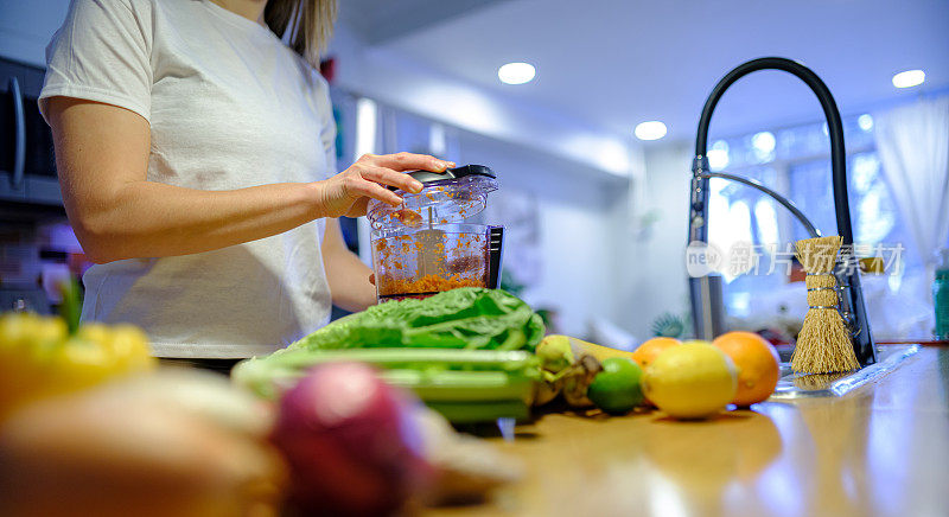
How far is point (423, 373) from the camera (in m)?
0.49
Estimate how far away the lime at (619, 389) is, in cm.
66.7
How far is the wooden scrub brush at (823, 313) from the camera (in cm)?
108.6
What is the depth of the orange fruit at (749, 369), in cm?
71.7
